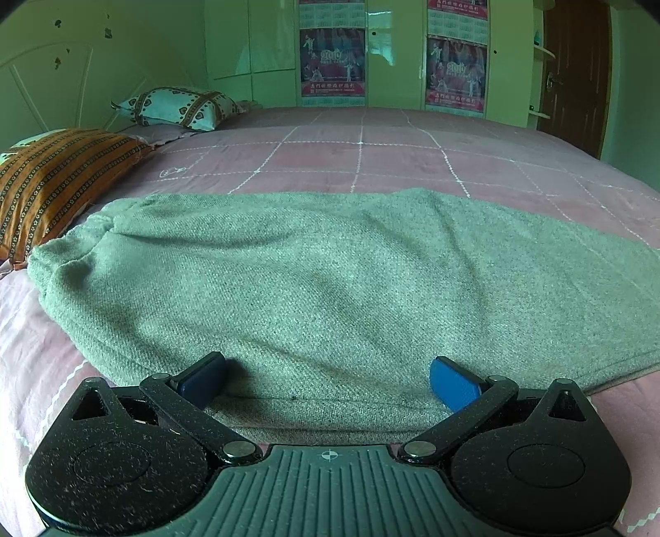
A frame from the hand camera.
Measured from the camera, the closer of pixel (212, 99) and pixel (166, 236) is pixel (166, 236).
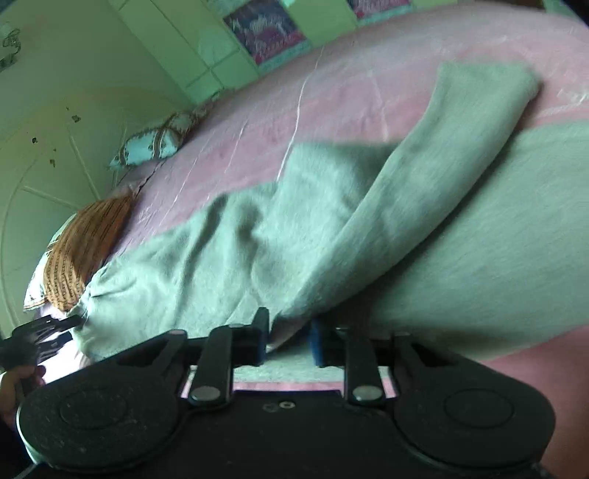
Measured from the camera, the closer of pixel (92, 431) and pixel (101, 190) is pixel (92, 431).
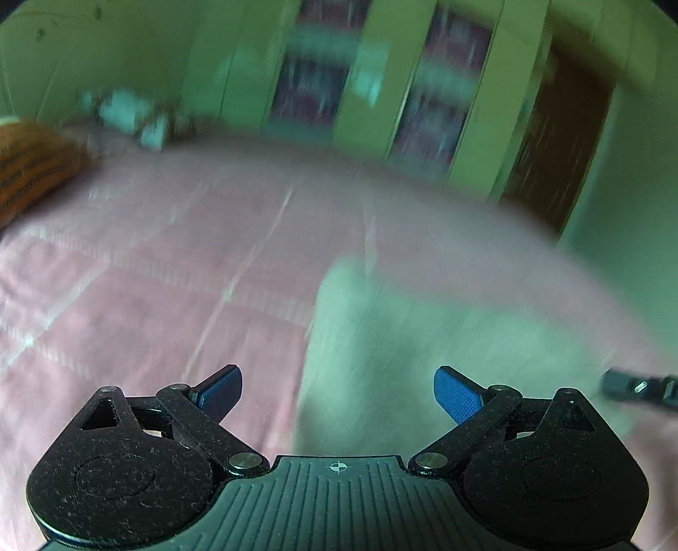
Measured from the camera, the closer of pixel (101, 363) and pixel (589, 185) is pixel (101, 363).
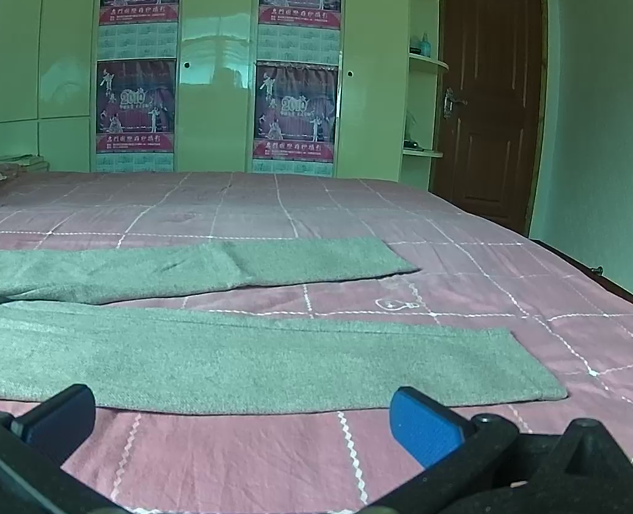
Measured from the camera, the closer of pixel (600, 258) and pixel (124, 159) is pixel (124, 159).
